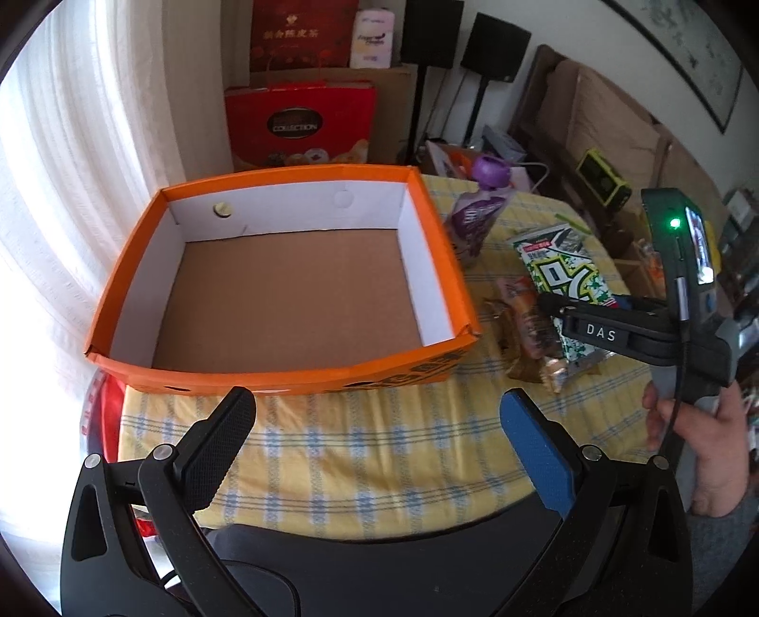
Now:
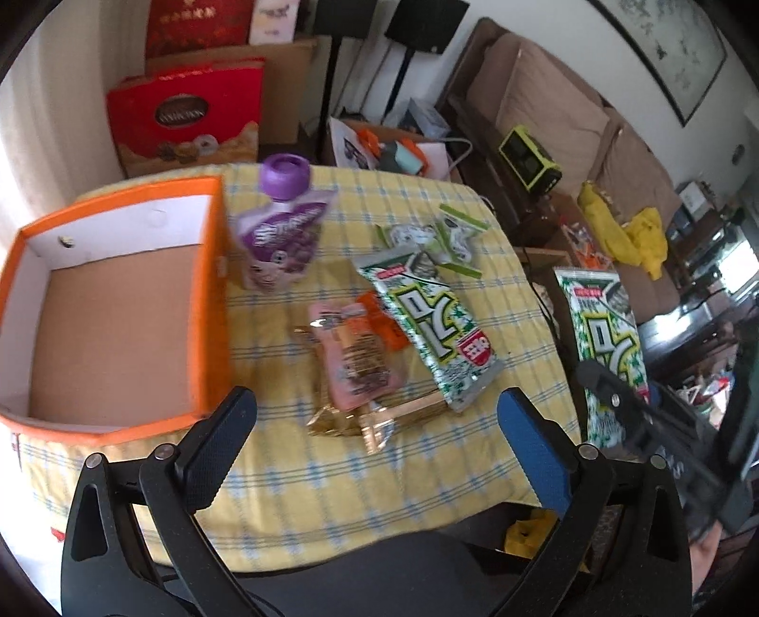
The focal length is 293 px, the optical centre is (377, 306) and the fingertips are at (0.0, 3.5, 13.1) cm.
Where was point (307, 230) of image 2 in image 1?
[487, 221]
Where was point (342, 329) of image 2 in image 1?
[520, 298]
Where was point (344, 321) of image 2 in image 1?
[519, 293]
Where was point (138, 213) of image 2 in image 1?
[322, 190]
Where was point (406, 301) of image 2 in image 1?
[546, 270]
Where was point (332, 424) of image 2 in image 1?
[522, 374]
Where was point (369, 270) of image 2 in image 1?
[518, 245]
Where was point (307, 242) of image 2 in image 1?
[483, 231]
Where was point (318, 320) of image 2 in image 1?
[505, 290]
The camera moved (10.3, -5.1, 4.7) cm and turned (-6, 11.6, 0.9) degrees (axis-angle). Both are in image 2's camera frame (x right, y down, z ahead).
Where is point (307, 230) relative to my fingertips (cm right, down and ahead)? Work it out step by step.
Same point in image 1: (487, 221)
Lens distortion: too large to triangulate
Depth: about 21.1 cm
Right of the camera: about -5.2 cm
Down from the camera: about -5.7 cm
Offset = (right, down, depth) - fingertips = (-5.2, -5.7, 21.1) - (0.0, 3.5, 13.1) = (-5.2, -9.2, 8.0) cm
Between the fingers? no
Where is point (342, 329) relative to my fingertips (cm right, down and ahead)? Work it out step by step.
Same point in image 1: (520, 298)
Lens distortion: too large to triangulate
Depth: about 21.3 cm
Right of the camera = (x - centre x) * depth / focal length = (342 - 377) * 21.3 / 293 = -2.5 cm
Down from the camera = (y - centre y) * depth / focal length = (329 - 306) * 21.3 / 293 = 1.7 cm
Offset = (right, down, depth) - fingertips = (-2.5, 1.7, 21.3) - (0.0, 3.5, 13.1) = (-2.5, -1.8, 8.2) cm
Between the fingers? no
